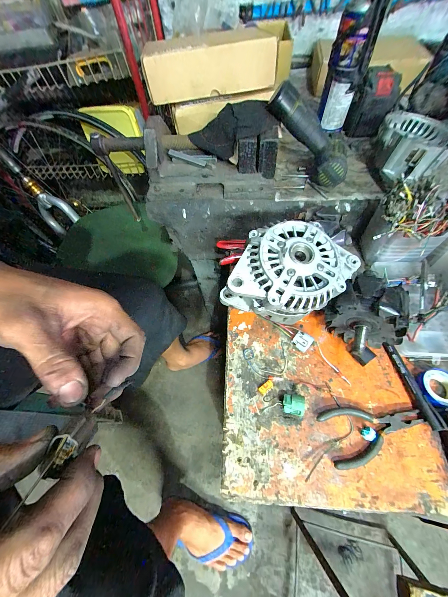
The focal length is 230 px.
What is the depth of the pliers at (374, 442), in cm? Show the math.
Edges: (316, 418), (423, 421)
Physical size across the view ≈ 14.1 cm
Size in the image = √((423 - 316)² + (421 - 418)²) = 107 px
Depth = focal length × physical size / size in the image = 230 × 14.1 / 107 = 30.3 cm
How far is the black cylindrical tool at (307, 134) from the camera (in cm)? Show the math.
Edges: (281, 84), (342, 182)
Physical size across the view ≈ 21.0 cm
Size in the image = √((342 - 281)² + (182 - 84)²) = 115 px
Depth = focal length × physical size / size in the image = 230 × 21.0 / 115 = 42.0 cm
